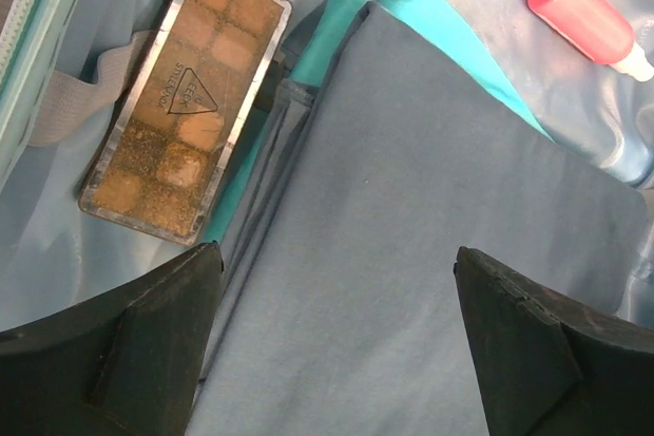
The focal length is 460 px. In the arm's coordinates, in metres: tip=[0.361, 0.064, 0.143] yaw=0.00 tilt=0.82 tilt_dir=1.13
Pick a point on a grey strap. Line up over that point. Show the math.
Grey strap: at (76, 98)
Where the gripper would land: (282, 218)
Error right in the picture: about -0.073 m
Error up in the picture: about 0.049 m
Picture right, in the arm's axes = (cos(yaw), sin(yaw)) = (cos(0.00), sin(0.00)) = (1.000, 0.000)
Picture up, in the arm's axes = (-sin(yaw), cos(yaw)) = (0.000, 1.000)
Move = error right * picture right + error up * picture up = -0.073 * (1.000, 0.000) + 0.049 * (0.000, 1.000) = (-0.073, 0.049) m
Target = tip + move = (0.361, 0.064) + (-0.073, 0.049) = (0.288, 0.113) m
Distance to move = sqrt((-0.073)^2 + 0.049^2) = 0.088 m
Lined up to begin with (within 0.02 m)? 0.088 >= 0.02, so no
